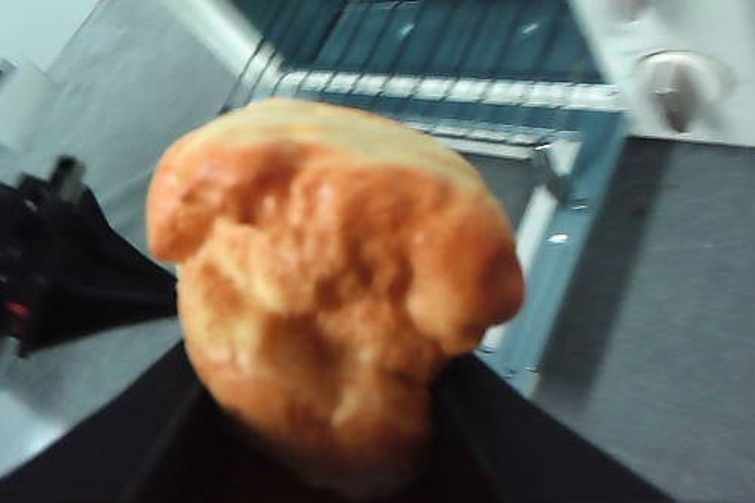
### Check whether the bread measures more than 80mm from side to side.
No.

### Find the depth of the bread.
Roughly 80mm.

